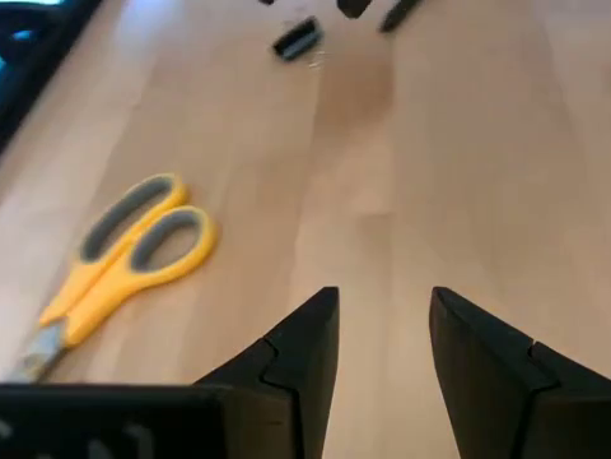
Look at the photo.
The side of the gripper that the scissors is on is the left.
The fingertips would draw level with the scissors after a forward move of 3.7 in.
